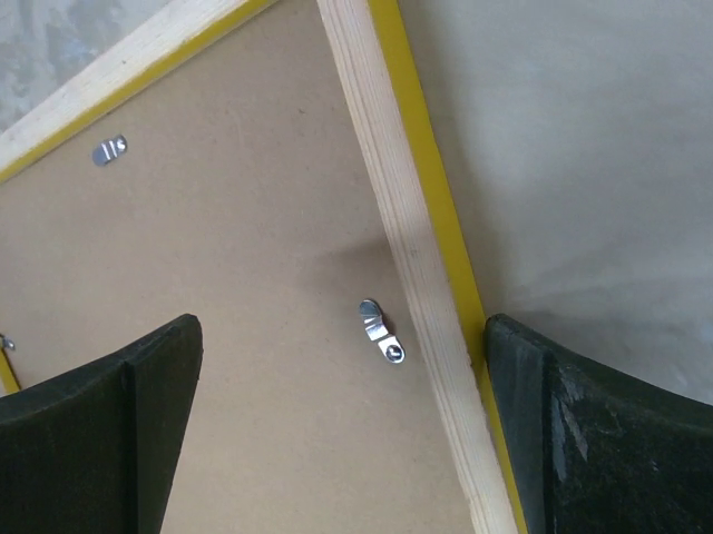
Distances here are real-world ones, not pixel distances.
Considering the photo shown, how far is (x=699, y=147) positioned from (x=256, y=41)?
0.131 meters

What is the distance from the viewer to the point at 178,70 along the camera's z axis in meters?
0.179

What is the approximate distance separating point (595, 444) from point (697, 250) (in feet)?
0.222

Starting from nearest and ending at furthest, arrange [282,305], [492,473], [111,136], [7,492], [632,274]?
[7,492], [632,274], [492,473], [282,305], [111,136]

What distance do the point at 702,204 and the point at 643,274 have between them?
22 millimetres

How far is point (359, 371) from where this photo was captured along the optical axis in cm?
17.8

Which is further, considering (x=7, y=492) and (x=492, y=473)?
(x=492, y=473)

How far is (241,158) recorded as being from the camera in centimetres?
17.7

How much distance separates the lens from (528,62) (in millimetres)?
129

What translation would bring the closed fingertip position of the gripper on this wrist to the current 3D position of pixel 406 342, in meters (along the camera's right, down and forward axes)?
(0.021, 0.008, 0.015)

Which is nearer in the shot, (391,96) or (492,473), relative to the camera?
(391,96)

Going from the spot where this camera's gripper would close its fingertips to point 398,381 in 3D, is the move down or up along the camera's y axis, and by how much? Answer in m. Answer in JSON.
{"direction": "down", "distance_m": 0.023}

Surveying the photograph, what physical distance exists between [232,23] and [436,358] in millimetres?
128

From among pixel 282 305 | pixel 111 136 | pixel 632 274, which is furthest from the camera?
pixel 111 136

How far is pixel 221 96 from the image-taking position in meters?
0.174

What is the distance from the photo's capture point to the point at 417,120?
0.140 meters

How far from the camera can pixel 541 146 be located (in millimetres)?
133

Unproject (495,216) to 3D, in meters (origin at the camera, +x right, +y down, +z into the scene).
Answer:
(0.041, -0.015, 0.144)

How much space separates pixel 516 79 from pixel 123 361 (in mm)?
120

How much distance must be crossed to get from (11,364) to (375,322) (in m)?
0.305

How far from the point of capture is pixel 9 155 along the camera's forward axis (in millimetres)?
247

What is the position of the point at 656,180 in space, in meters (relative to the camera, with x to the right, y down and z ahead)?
(0.075, -0.022, 0.122)

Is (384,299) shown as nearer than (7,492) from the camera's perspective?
No

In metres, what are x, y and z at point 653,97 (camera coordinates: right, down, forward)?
(0.072, -0.041, 0.118)

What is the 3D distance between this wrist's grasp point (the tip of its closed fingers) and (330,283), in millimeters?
26

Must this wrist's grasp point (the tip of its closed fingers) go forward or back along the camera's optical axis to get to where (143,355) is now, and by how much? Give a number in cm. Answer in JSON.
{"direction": "back", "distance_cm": 4.3}

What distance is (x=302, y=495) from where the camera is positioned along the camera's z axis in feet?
0.711
